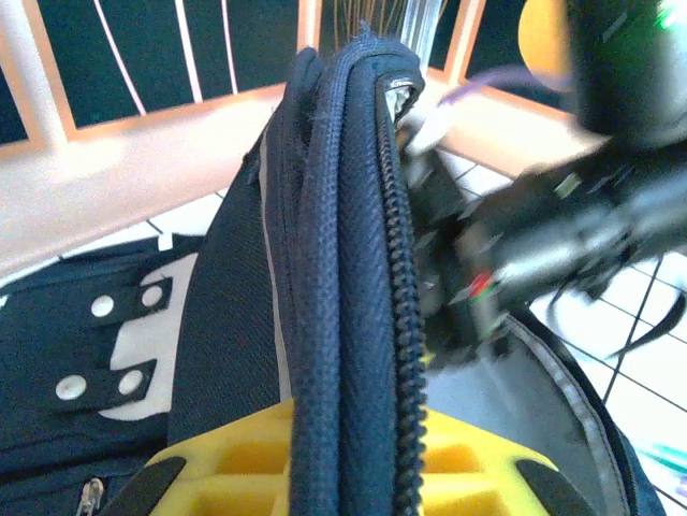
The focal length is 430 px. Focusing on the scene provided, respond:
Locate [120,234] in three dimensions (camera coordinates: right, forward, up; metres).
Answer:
(-0.252, 0.482, 0.029)

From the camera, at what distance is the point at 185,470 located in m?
0.06

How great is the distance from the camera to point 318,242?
0.07 meters

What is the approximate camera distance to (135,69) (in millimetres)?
448

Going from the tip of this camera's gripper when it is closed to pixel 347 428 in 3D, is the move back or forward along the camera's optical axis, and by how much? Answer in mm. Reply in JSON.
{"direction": "back", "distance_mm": 38}

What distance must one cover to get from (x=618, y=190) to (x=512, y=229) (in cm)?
4.5

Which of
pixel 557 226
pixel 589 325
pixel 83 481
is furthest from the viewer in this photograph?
pixel 589 325

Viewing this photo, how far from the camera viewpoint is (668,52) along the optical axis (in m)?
0.13

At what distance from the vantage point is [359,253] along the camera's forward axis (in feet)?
0.22

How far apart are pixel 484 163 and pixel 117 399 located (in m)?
0.65

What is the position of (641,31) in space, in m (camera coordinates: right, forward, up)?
(0.095, 0.133, 0.072)

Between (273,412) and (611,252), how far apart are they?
16.1 centimetres

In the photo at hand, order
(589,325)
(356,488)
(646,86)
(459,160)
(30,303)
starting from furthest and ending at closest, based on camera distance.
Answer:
(459,160) > (589,325) > (30,303) > (646,86) > (356,488)

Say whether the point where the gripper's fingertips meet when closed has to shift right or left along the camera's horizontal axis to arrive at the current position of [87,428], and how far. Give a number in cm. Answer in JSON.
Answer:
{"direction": "left", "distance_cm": 18.0}

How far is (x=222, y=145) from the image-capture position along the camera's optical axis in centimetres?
57.5

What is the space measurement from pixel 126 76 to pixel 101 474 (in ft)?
1.25

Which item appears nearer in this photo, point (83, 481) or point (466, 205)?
point (466, 205)

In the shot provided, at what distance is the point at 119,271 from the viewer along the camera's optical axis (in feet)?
1.31

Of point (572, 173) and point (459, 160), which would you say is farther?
point (459, 160)

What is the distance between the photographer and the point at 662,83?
139 millimetres

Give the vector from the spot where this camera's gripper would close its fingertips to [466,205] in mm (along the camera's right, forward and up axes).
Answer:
(50, 81, 57)

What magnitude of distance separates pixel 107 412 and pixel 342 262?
310 millimetres

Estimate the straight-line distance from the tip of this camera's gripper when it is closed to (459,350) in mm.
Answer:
117

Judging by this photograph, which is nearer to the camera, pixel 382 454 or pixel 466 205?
pixel 382 454

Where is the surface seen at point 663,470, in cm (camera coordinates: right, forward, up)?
(25.8, 33.6, -16.7)

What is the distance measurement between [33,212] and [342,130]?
0.48 meters

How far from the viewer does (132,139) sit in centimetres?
48.0
